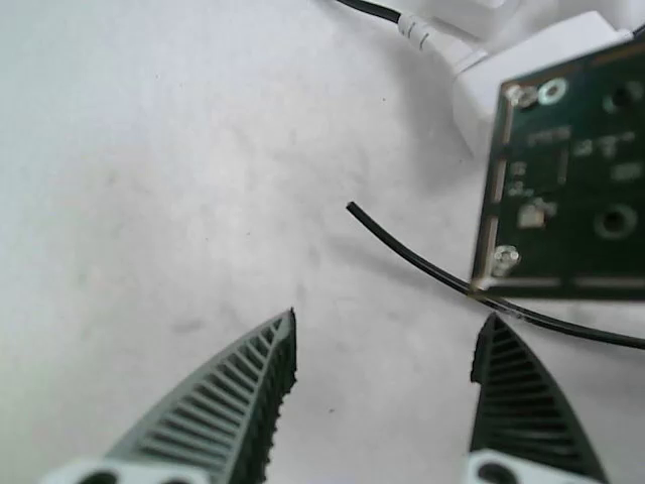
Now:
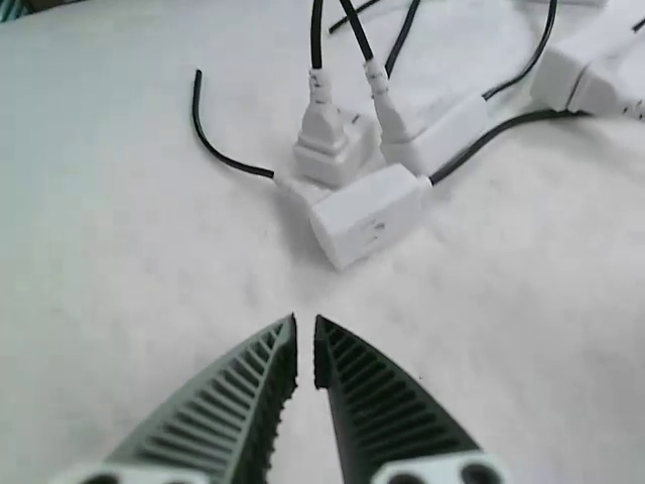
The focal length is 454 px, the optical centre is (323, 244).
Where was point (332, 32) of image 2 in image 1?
out of view
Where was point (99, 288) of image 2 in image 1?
[144, 138]
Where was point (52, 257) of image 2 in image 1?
[81, 94]
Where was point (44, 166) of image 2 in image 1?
out of view
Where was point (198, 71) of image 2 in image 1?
out of view
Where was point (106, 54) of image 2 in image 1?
out of view
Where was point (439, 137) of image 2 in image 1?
out of view
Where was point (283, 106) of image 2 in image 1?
out of view
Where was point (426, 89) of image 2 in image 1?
out of view
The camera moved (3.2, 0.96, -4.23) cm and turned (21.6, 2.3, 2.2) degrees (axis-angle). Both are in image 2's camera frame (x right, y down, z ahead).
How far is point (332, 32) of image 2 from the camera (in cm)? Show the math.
Match in image 1: out of view, so can't triangulate
Depth by eye ≈ 32.1 cm
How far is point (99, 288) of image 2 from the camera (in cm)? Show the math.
Match in image 1: (144, 138)
Lens distortion: small
Without the rotation = (144, 138) rotated by (-21.6, -2.3, -2.2) degrees = (124, 319)
Parallax in y = 319 − 288 = 31 px
Pixels from centre = 319 − 244 = 75 px
Depth = (focal length × move down − pixels from centre × move ahead) ÷ parallax = (454 × 0.96 − 75 × (-4.23)) ÷ 31 = (435.84 − (-317.25)) ÷ 31 = 753.09 ÷ 31 = 24.3 cm
